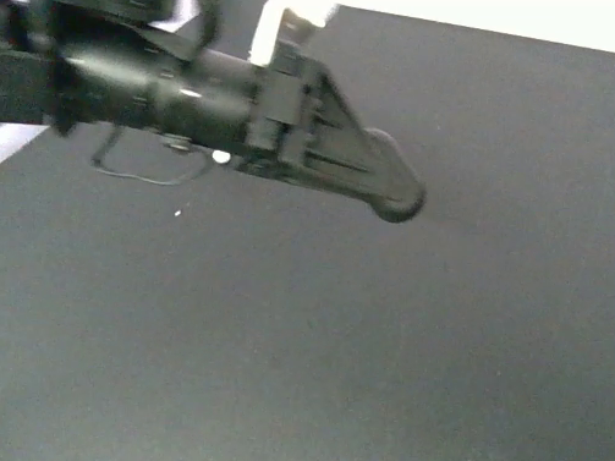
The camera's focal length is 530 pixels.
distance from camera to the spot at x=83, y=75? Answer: about 27.6 cm
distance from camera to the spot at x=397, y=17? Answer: about 70.1 cm
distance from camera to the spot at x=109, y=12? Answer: about 26.1 cm
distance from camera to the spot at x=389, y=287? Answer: about 43.0 cm
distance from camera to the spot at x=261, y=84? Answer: about 28.1 cm
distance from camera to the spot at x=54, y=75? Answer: about 27.3 cm
